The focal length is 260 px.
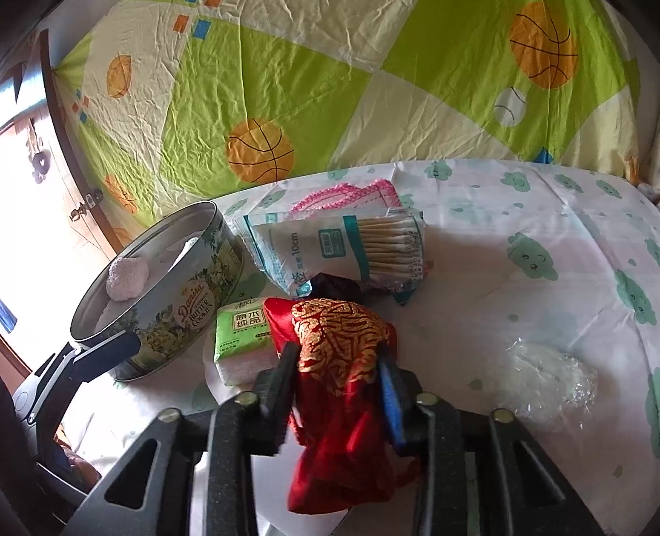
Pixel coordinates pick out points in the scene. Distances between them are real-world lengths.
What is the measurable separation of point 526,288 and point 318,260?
154mm

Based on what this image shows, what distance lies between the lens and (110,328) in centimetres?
15.5

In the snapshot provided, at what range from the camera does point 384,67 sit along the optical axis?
302mm

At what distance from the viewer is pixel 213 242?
0.237 meters

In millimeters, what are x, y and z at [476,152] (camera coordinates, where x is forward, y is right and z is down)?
(352, 240, -195)

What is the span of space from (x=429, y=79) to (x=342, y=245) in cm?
35.0

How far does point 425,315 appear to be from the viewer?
0.167 m

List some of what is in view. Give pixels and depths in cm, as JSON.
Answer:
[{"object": "bed sheet", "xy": [523, 286], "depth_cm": 15.6}, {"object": "tissue pack", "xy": [242, 342], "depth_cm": 13.8}]

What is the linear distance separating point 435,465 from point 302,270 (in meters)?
0.114

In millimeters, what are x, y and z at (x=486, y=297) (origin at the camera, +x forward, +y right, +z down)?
(162, 111, 20)

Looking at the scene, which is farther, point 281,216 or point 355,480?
point 281,216

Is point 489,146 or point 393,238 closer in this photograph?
point 393,238

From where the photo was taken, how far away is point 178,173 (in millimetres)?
520

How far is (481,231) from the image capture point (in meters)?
0.218

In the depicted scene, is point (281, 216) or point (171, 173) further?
point (171, 173)

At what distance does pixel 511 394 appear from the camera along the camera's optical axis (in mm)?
105

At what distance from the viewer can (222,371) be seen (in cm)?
13.1

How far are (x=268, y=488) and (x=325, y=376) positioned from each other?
8.2 centimetres
